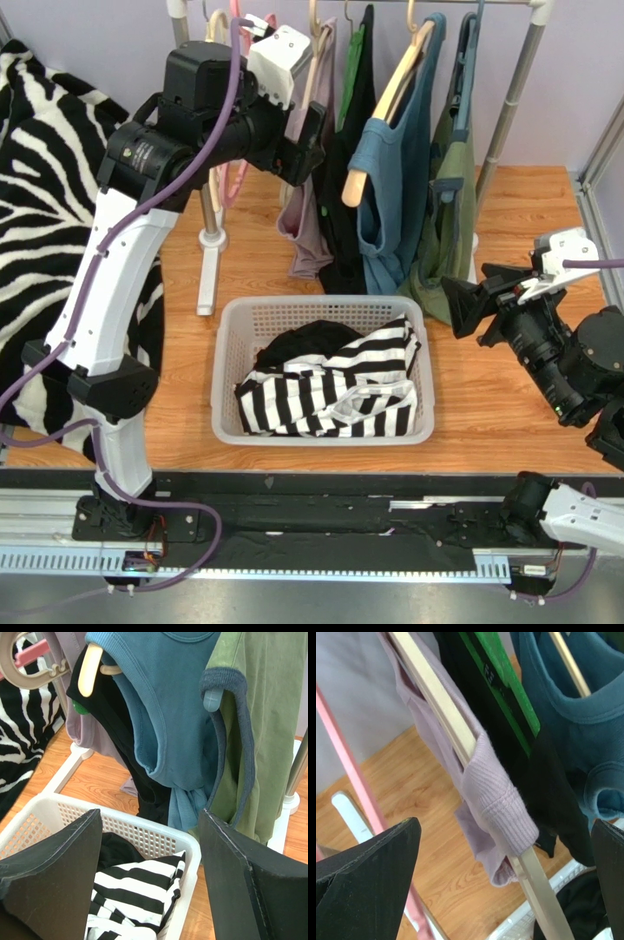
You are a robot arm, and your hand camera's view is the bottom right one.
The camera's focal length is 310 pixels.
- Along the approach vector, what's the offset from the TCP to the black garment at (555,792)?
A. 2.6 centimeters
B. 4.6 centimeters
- B.
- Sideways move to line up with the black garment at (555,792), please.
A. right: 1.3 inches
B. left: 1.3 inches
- A.
